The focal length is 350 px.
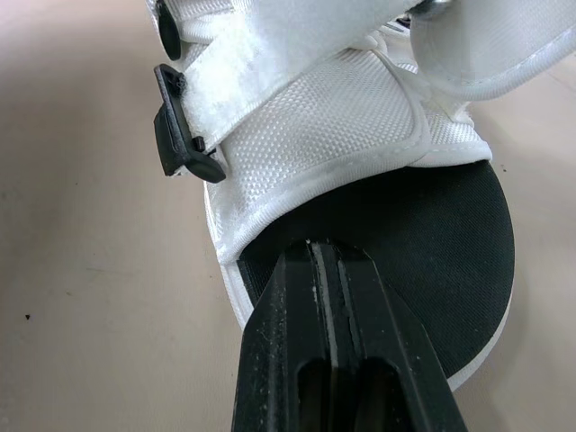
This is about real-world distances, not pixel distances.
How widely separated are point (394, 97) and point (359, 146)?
2.1cm

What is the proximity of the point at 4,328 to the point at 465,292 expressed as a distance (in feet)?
0.41

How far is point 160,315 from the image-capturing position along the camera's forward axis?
0.330ft

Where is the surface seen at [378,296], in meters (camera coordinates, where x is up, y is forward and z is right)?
(-0.014, 0.063, 0.016)

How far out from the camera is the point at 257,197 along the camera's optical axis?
92 millimetres

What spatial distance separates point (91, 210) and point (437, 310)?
0.377ft

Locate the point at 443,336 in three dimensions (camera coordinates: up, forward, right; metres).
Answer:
(-0.031, 0.091, 0.040)

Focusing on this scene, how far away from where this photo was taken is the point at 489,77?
0.287 ft

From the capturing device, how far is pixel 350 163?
3.60 inches

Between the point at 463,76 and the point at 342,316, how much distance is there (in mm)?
73

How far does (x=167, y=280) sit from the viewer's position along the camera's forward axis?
0.350ft

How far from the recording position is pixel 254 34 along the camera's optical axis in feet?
0.23

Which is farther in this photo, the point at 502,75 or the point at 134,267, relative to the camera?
the point at 134,267

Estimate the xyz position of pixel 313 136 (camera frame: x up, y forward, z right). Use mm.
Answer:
(21, 92, 6)

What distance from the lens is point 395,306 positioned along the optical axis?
0.205ft

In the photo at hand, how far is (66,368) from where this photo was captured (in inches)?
3.59

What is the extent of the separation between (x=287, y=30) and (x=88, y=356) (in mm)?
94

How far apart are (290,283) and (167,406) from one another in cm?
5.0

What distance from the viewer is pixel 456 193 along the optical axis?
11.4 cm
